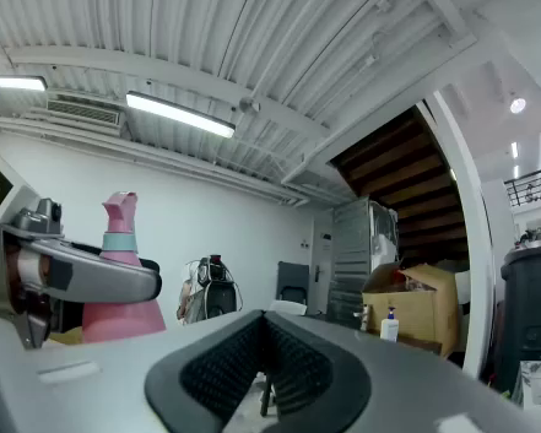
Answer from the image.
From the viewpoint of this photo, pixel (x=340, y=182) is 2.70 m away.
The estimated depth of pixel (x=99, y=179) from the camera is 2.12 m.
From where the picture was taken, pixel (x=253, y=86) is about 1.66 m away.
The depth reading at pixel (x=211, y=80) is 1.50 m.
